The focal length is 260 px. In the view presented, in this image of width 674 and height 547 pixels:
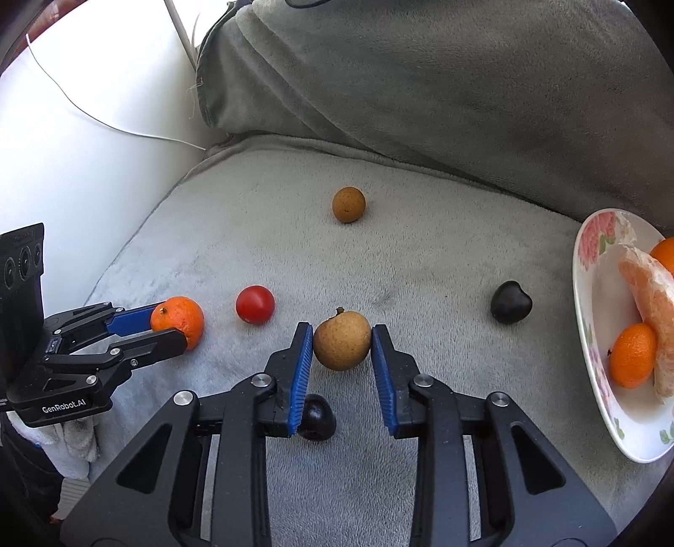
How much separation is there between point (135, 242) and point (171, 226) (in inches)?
3.16

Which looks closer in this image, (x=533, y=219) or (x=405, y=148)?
(x=533, y=219)

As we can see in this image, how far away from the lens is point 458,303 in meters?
0.138

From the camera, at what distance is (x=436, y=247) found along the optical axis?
0.164m

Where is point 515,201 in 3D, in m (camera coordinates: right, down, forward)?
(0.142, -0.052, 0.169)

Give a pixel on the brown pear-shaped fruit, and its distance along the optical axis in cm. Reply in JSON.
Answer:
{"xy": [342, 341], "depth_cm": 10.8}

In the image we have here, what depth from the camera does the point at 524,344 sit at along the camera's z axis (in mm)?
112

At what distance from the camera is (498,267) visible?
0.469 ft

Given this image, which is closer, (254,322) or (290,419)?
(290,419)

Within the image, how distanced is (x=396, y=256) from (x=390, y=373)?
0.096 meters

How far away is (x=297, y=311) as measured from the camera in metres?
0.160

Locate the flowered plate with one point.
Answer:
[590, 295]

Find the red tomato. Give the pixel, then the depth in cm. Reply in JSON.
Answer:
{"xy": [255, 304], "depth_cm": 15.1}

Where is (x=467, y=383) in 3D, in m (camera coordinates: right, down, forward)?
(0.065, 0.060, 0.111)

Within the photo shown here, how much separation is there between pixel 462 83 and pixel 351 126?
11.9 cm

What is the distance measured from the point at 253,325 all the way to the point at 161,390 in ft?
0.303

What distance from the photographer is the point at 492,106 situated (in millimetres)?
125

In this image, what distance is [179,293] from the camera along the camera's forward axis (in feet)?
0.636

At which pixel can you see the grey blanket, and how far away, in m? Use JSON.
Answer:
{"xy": [421, 253], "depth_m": 0.164}

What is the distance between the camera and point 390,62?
5.45 inches

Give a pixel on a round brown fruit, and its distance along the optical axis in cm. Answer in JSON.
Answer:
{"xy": [349, 204], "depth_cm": 18.4}

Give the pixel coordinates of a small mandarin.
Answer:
(633, 354)

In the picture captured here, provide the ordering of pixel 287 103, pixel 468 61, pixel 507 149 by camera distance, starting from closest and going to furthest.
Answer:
pixel 468 61 → pixel 507 149 → pixel 287 103
